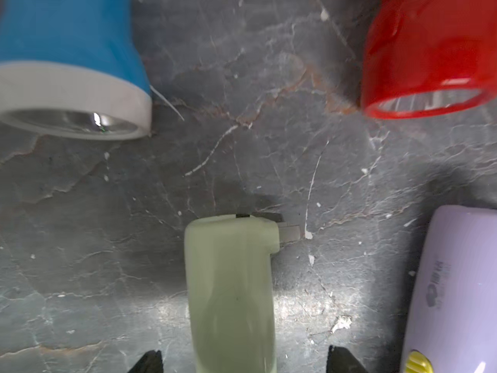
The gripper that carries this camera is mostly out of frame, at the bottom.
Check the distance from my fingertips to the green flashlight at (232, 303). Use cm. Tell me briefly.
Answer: Around 2.1 cm, I'd say.
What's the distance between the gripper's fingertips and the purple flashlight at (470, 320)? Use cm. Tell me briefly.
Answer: Around 9.3 cm, I'd say.
